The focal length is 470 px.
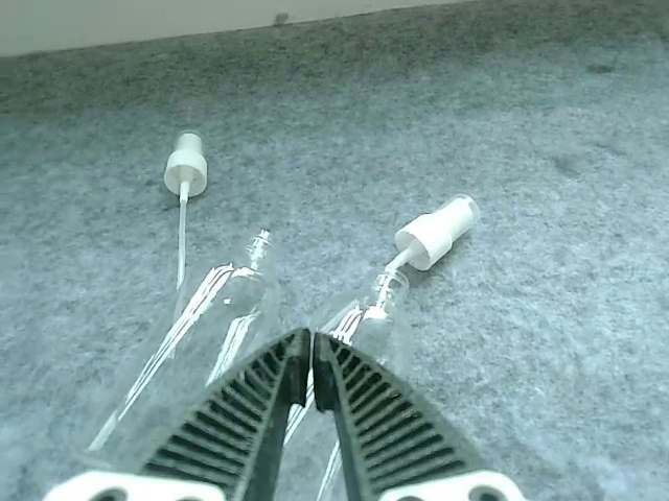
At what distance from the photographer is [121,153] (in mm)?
302

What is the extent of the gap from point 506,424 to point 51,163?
30.1 cm

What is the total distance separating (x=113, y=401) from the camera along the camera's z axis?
197 mm

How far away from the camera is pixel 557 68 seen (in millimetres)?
333

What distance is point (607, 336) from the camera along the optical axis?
0.661 ft

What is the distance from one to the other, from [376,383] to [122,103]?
31.4cm

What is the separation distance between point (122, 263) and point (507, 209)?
0.669 ft

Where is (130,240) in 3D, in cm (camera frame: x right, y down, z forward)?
(-11.6, -0.6, 25.4)

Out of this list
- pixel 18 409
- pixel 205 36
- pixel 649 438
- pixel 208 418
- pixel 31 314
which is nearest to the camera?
pixel 208 418

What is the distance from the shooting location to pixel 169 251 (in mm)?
248

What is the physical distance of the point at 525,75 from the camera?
33.0cm

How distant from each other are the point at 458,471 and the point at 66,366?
19.3 cm

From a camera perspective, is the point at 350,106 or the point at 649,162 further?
the point at 350,106

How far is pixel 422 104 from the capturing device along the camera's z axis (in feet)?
1.040

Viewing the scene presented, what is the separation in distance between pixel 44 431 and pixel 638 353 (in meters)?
0.245

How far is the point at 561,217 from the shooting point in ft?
0.810

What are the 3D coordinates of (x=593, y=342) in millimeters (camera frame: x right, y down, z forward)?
(104, 39, 200)

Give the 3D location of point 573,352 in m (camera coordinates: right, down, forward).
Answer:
(0.095, 0.042, 0.198)

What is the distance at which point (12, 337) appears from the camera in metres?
0.219

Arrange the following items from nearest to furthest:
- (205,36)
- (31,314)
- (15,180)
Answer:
(31,314), (15,180), (205,36)

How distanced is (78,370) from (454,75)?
11.47 inches

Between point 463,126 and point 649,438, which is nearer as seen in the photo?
point 649,438

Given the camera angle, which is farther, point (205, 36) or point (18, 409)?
point (205, 36)
